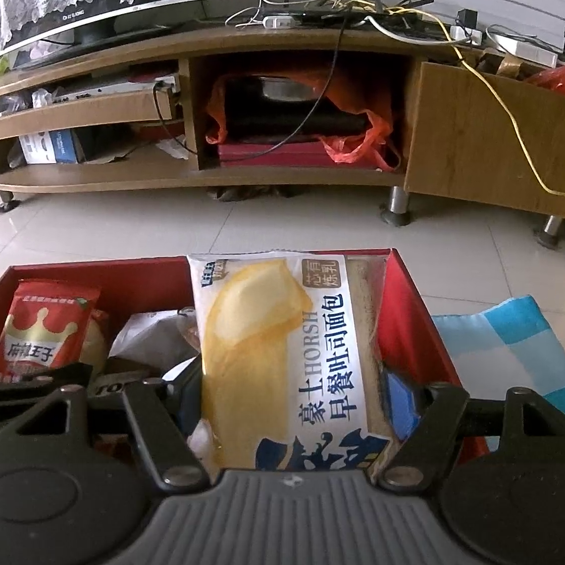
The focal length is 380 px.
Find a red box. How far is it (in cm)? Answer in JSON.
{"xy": [133, 285], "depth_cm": 23.4}
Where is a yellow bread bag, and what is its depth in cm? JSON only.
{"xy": [288, 323], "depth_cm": 13.6}
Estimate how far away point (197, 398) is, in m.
0.117
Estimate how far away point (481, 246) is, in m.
0.727
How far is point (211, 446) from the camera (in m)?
0.115
